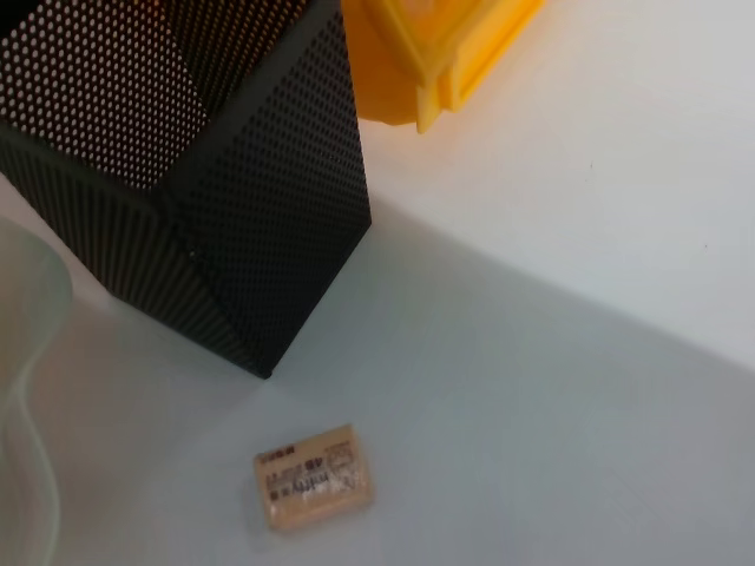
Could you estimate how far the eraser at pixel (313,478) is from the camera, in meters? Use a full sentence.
From the viewpoint of this photo, the eraser at pixel (313,478) is 0.213 meters away.
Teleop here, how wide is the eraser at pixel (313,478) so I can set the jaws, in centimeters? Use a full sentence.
Width-wise, the eraser at pixel (313,478) comes in at 3.2 centimeters.
